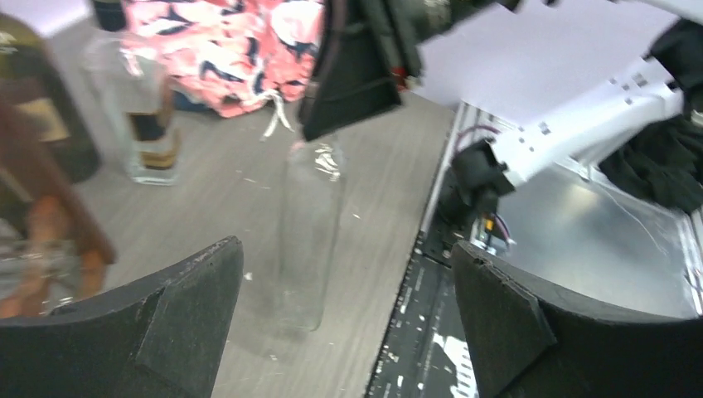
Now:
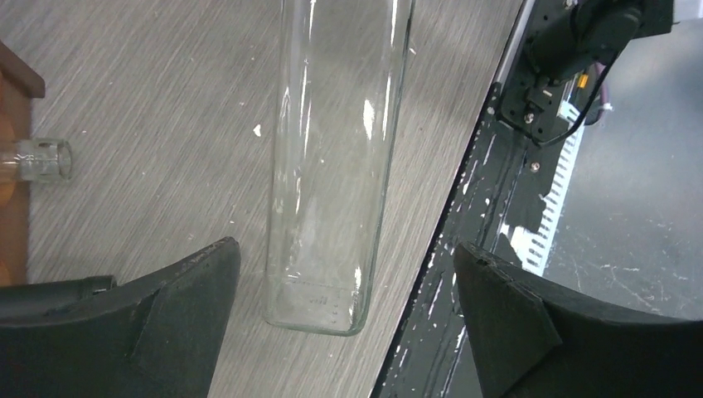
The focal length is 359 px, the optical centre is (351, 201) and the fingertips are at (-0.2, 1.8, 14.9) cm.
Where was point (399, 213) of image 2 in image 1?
[352, 330]
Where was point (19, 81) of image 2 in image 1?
[103, 254]
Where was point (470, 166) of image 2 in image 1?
[405, 292]
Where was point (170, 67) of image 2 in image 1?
[194, 240]
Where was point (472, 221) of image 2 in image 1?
[411, 334]
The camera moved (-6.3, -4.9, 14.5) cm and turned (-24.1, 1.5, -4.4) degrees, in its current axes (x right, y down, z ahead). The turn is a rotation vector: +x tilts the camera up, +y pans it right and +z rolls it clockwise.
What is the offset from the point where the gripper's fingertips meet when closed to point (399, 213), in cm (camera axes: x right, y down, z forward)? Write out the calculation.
Same point in image 1: (352, 330)
Lens distortion: small
With the camera's turn undone = (352, 330) rotated by (24.1, -1.5, 4.4) degrees = (339, 173)
Parallax in x = 339 - 399 = -60 px
Pixels from centre = 339 - 351 = -12 px
Depth = (focal length · move right - pixels from centre · move ahead) / parallax = (359 · (-6.3) - (-12) · 14.5) / (-60) = (-2261.7 - (-174)) / (-60) = -2087.7 / (-60) = 34.8 cm
Right of the camera = (x - centre x) · depth / focal length = (399 - 351) · 34.8 / 359 = 4.7 cm
Down from the camera = (y - centre y) · depth / focal length = (213 - 201) · 34.8 / 359 = 1.2 cm
From the fingertips = (right, down, depth) - fingertips = (4.7, 1.2, 34.8) - (-0.2, 1.8, 14.9) = (4.9, -0.6, 19.9) cm
Between the fingers? no
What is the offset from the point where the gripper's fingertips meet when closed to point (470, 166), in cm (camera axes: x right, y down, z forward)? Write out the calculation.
Same point in image 1: (405, 292)
Lens distortion: small
With the camera's turn undone = (405, 292) rotated by (24.1, -1.5, 4.4) degrees = (393, 142)
Parallax in x = 393 - 470 = -77 px
Pixels from centre = 393 - 351 = 42 px
Depth = (focal length · move right - pixels from centre · move ahead) / parallax = (359 · (-6.3) - 42 · 14.5) / (-77) = (-2261.7 - 609) / (-77) = -2870.7 / (-77) = 37.3 cm
Right of the camera = (x - centre x) · depth / focal length = (470 - 351) · 37.3 / 359 = 12.4 cm
Down from the camera = (y - centre y) · depth / focal length = (166 - 201) · 37.3 / 359 = -3.6 cm
From the fingertips = (right, down, depth) - fingertips = (12.4, -3.6, 37.3) - (-0.2, 1.8, 14.9) = (12.6, -5.4, 22.4) cm
Between the fingers? no
